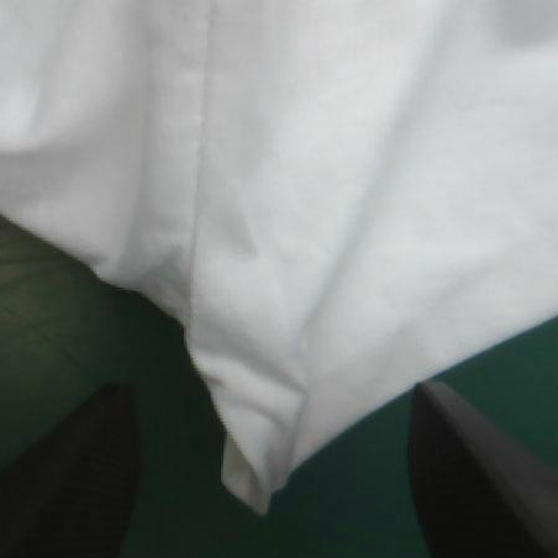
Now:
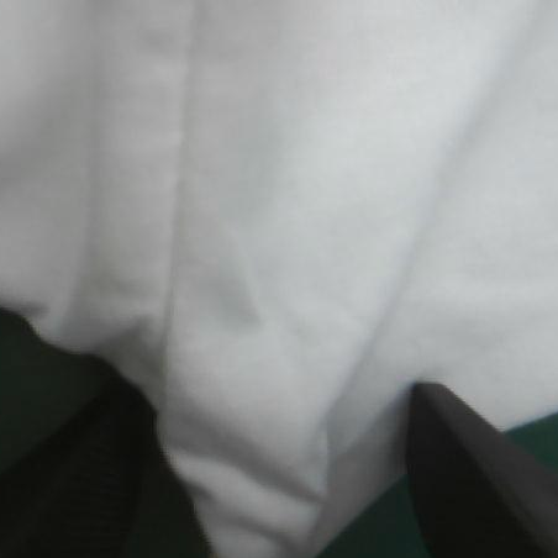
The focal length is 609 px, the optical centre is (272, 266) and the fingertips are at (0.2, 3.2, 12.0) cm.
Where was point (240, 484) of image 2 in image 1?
[244, 374]
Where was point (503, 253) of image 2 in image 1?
[440, 218]
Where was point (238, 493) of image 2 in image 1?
[243, 381]
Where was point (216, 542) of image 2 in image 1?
[228, 420]
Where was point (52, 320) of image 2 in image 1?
[110, 264]
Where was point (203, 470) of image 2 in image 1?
[218, 365]
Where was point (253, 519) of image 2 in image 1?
[254, 401]
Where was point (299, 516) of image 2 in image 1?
[288, 400]
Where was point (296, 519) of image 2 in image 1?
[286, 402]
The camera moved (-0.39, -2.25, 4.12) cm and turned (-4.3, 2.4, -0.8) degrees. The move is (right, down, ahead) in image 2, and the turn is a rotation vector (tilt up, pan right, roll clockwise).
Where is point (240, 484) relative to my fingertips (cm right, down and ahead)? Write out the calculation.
In image 1: (244, 374)
Lens distortion: small
With the camera's turn undone = (244, 374) rotated by (4.3, -2.4, 0.8) degrees = (218, 327)
Disparity in y = 327 - 484 = -157 px
Pixels from centre = 327 - 266 = 61 px
Depth = (focal length · move down - pixels from centre · move ahead) / disparity = (609 · (-2.25) - 61 · 4.12) / (-157) = (-1370.25 - 251.32) / (-157) = -1621.57 / (-157) = 10.3 cm
Right of the camera = (x - centre x) · depth / focal length = (240 - 272) · 10.3 / 609 = -0.5 cm
Down from the camera = (y - centre y) · depth / focal length = (484 - 266) · 10.3 / 609 = 3.7 cm
Offset = (right, down, depth) - fingertips = (-0.5, 3.7, 10.3) - (0.2, 3.2, 12.0) = (-0.7, 0.5, -1.7) cm
Between the fingers? yes
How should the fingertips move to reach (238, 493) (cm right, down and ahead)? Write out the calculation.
In image 1: (243, 381)
Lens distortion: small
With the camera's turn undone = (243, 381) rotated by (4.3, -2.4, 0.8) degrees = (217, 334)
Disparity in y = 334 - 493 = -159 px
Pixels from centre = 334 - 266 = 68 px
Depth = (focal length · move down - pixels from centre · move ahead) / disparity = (609 · (-2.25) - 68 · 4.12) / (-159) = (-1370.25 - 280.16) / (-159) = -1650.41 / (-159) = 10.4 cm
Right of the camera = (x - centre x) · depth / focal length = (238 - 272) · 10.4 / 609 = -0.6 cm
Down from the camera = (y - centre y) · depth / focal length = (493 - 266) · 10.4 / 609 = 3.9 cm
Offset = (right, down, depth) - fingertips = (-0.6, 3.9, 10.4) - (0.2, 3.2, 12.0) = (-0.8, 0.7, -1.6) cm
Between the fingers? yes
